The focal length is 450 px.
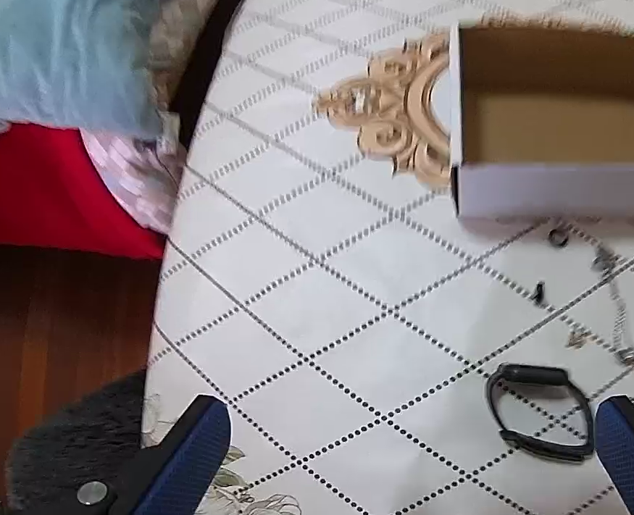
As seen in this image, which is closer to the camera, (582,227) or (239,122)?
(582,227)

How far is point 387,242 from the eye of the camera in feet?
0.960

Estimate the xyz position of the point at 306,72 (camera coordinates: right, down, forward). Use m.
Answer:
(-0.014, -0.163, 0.372)

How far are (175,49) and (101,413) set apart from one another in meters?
0.435

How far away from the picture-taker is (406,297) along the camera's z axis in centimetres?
27.6

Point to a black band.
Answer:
(540, 411)

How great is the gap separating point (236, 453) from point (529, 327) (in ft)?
0.678

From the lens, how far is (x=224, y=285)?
1.047 feet

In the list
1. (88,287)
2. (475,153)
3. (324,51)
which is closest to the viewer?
(475,153)

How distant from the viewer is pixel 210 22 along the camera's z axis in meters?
0.643

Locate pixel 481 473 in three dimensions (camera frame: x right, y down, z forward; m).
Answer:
(0.091, 0.127, 0.225)

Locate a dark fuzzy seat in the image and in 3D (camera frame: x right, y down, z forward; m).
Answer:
[66,444], at (-0.199, 0.136, 0.279)

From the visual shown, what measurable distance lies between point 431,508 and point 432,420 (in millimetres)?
55

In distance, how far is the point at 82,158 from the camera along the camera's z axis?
0.478m

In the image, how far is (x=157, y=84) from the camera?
0.501m

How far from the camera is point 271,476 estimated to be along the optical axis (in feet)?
0.860

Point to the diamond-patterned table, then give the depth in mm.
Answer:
[334,299], 290 mm

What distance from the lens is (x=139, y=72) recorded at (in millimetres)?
403

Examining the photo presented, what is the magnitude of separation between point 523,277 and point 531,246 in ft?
0.071

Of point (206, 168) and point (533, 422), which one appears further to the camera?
point (206, 168)
